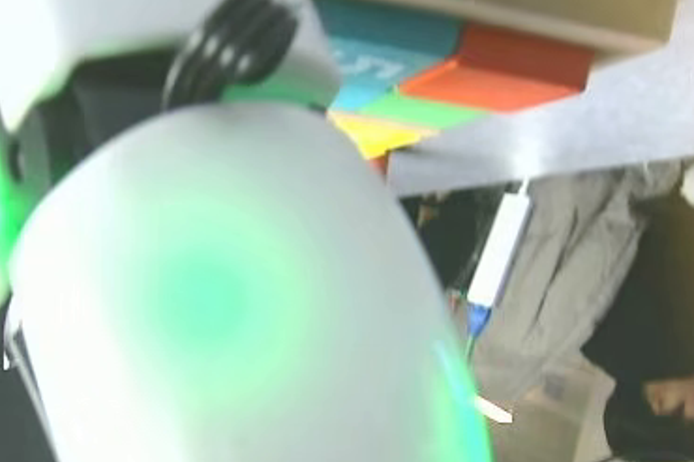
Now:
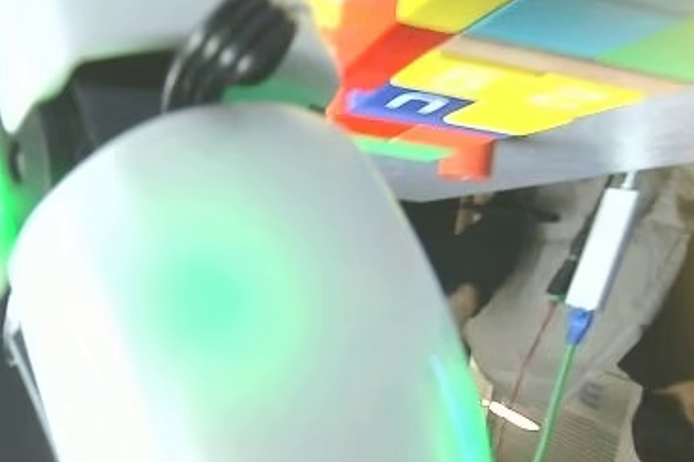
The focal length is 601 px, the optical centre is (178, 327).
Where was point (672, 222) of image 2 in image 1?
[624, 220]
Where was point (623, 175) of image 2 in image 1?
[519, 182]
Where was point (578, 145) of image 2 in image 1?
[466, 156]
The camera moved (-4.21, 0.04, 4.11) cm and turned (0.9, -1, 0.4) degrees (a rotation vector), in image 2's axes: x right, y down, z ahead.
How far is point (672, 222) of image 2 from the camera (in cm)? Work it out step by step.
Same point in image 1: (624, 220)
Lens distortion: too large to triangulate
Depth by eye ≈ 111.3 cm
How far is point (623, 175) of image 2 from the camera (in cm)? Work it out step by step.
Same point in image 1: (519, 182)
Lens distortion: too large to triangulate
Depth by eye ≈ 39.9 cm
